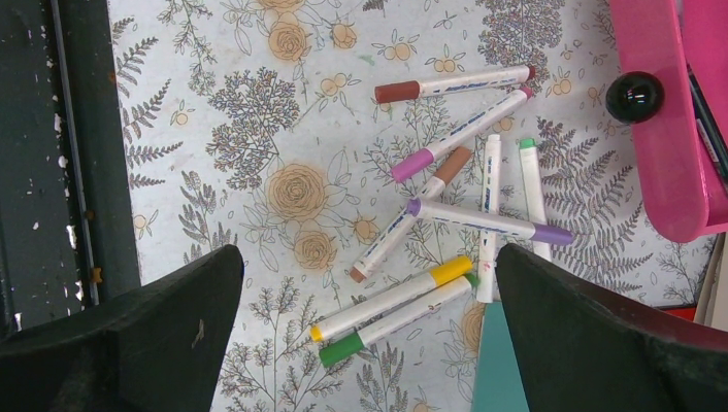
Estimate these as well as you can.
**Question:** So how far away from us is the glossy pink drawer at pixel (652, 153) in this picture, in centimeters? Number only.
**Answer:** 26.8

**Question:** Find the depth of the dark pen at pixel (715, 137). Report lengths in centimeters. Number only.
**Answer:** 27.4

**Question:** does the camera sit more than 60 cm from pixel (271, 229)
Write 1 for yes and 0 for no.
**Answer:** 0

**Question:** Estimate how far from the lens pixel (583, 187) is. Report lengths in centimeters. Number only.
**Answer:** 34.4

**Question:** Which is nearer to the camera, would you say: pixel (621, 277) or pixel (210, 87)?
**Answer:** pixel (210, 87)

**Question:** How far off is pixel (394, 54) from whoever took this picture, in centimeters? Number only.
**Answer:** 32.3

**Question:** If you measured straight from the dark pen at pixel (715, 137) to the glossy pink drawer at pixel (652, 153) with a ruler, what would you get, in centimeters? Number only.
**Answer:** 4.7

